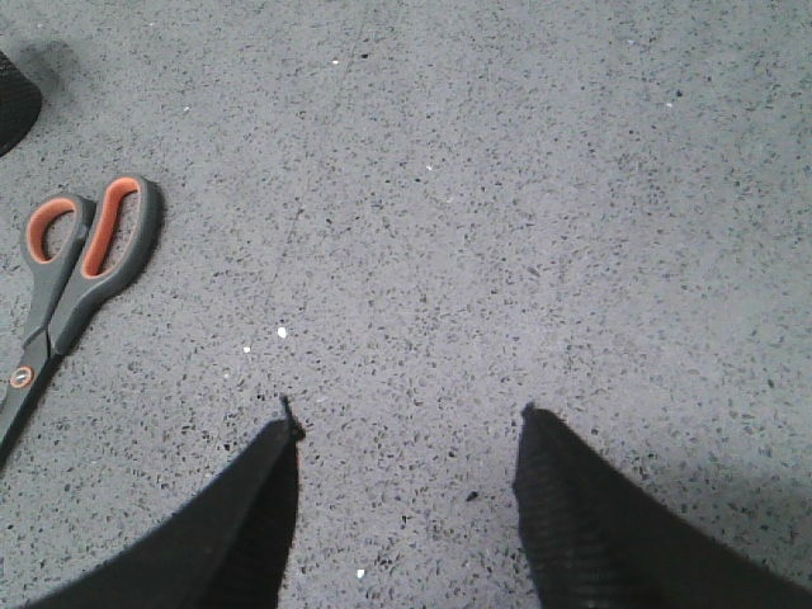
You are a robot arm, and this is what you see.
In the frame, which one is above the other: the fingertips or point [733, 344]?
Point [733, 344]
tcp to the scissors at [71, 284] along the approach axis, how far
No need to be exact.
20 centimetres
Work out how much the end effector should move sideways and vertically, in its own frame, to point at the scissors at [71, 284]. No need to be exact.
Left by 17 centimetres, then down by 4 centimetres
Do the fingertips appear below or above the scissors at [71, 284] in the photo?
Below
